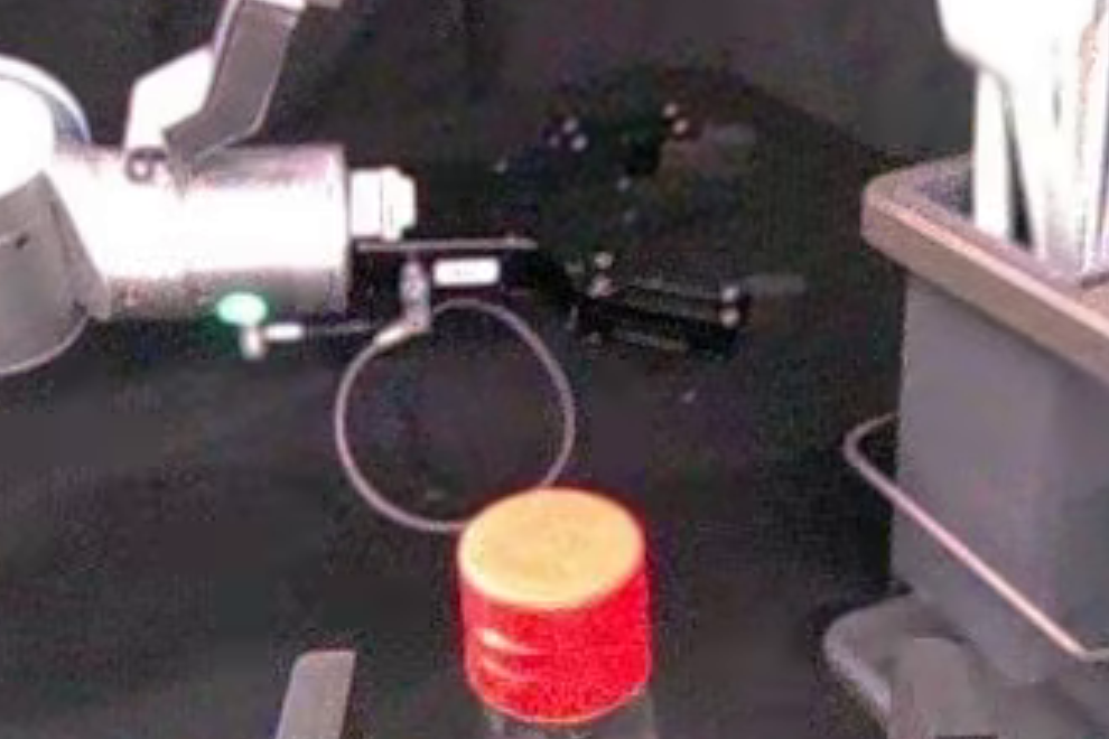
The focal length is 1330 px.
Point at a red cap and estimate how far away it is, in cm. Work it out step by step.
Location: (549, 566)
Edge pixels: (546, 491), (564, 722)
Apparent span = sqrt((564 - 546)^2 + (722 - 491)^2) = 232 px
Actual span: about 3.5 cm
Distance = focal length * actual span / apparent span = 1330 * 3.5 / 232 = 20.1 cm
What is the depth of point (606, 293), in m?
0.43
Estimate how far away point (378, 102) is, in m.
0.87
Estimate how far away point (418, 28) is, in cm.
85.4
